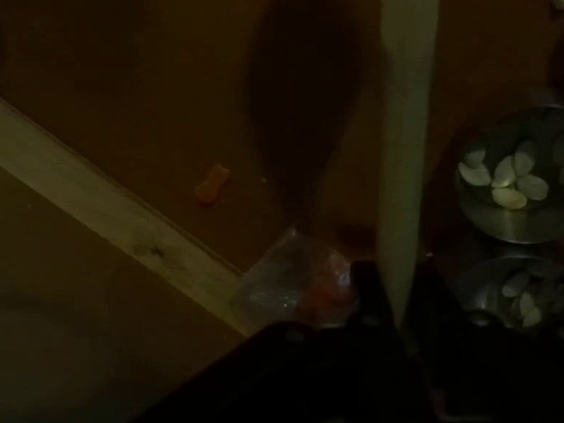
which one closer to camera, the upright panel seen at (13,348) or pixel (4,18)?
The upright panel seen at (13,348)
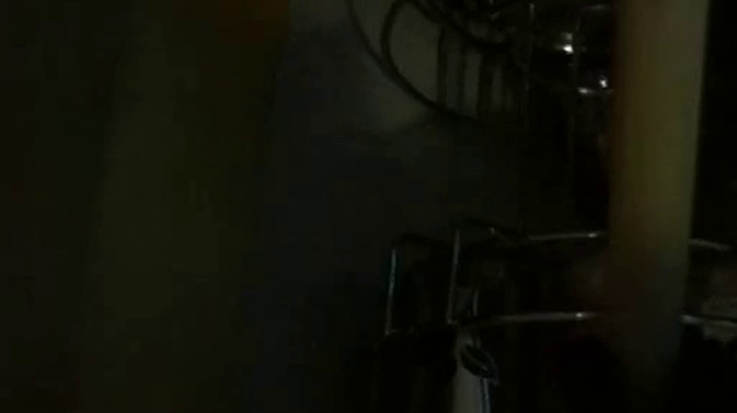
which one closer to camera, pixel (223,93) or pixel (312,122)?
Pixel (223,93)
